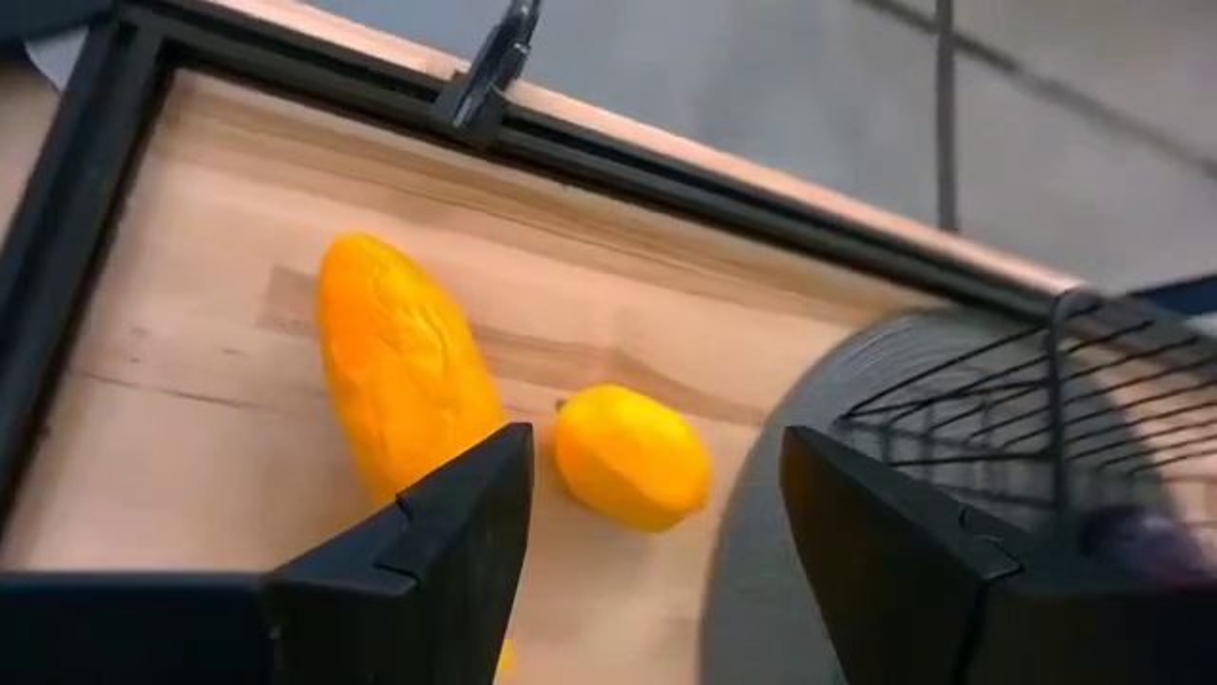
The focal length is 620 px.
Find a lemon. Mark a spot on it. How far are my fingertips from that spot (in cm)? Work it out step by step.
Where the fingertips would meet: pixel (670, 456), depth ≈ 11.0 cm
Lemon: pixel (632, 457), depth ≈ 22.5 cm
Ahead = object depth − fingertip depth = 22.5 − 11.0 = 11.5 cm
Right of the fingertips ≈ -0.3 cm
Down from the fingertips ≈ 2.1 cm
Distance = √(ahead² + right² + down²) = √(11.5² + (-0.3)² + 2.1²) = 11.7 cm
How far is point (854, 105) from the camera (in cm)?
157.0
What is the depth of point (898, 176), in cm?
157.3
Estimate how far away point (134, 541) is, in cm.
19.9
